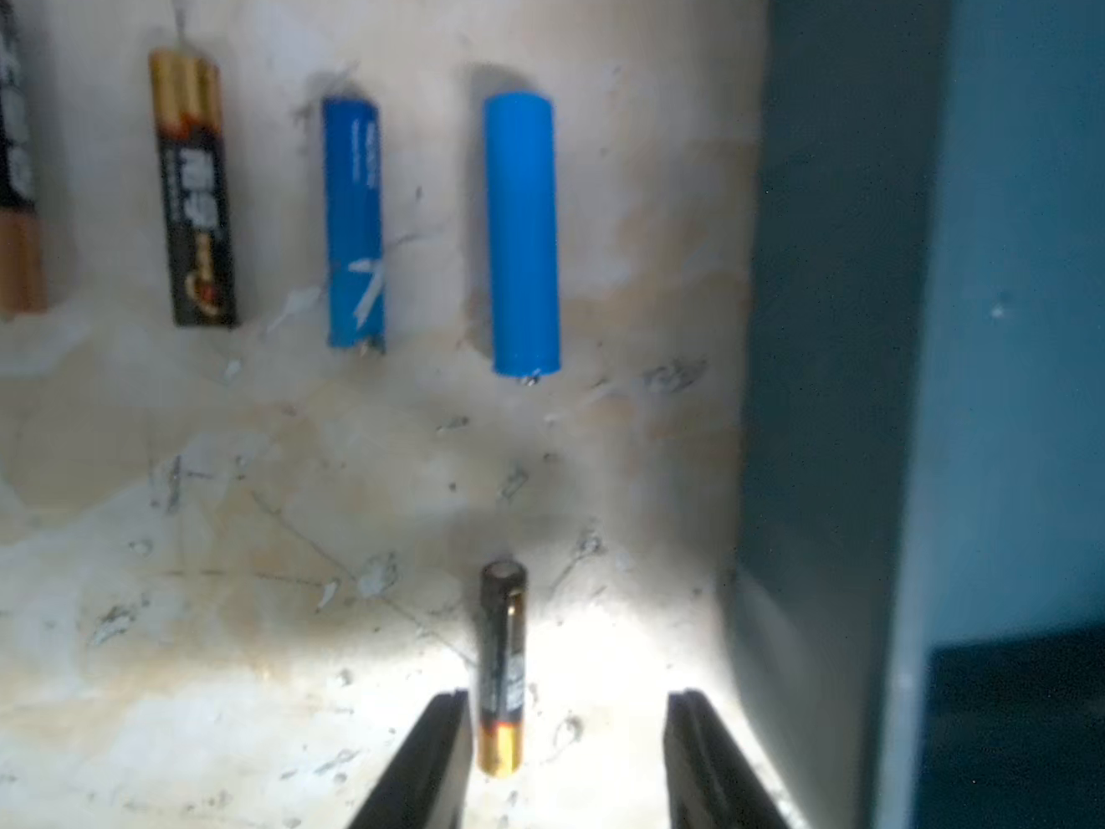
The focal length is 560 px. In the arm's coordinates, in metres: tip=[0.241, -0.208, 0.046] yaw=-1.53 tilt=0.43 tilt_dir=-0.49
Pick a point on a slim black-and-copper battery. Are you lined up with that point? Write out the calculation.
Slim black-and-copper battery: at (503, 672)
Where the gripper would land: (550, 617)
Error right in the image: about -0.012 m
Error up in the image: about -0.006 m
Image right, in the arm's axes = (cos(yaw), sin(yaw)) = (cos(-1.53), sin(-1.53)) = (0.041, -0.999)
Image up, in the arm's axes = (-sin(yaw), cos(yaw)) = (0.999, 0.041)
Move = error right * image right + error up * image up = -0.012 * (0.041, -0.999) + (-0.006) * (0.999, 0.041) = (-0.006, 0.012) m
Goal = tip + move = (0.241, -0.208) + (-0.006, 0.012) = (0.235, -0.196) m
Length of the move = sqrt((-0.006)^2 + 0.012^2) = 0.013 m
Lined up (within 0.02 m)? 0.013 < 0.02, so yes
